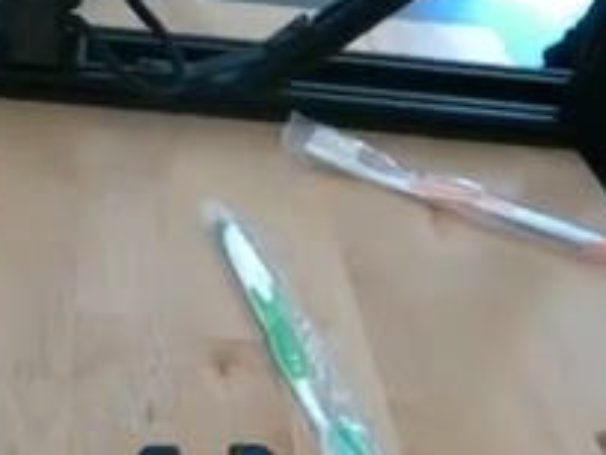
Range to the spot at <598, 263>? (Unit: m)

Somewhere near 0.569 meters.

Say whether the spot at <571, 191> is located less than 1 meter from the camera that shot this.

Yes.

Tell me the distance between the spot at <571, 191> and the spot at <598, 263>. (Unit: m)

That's roughly 0.072 meters.

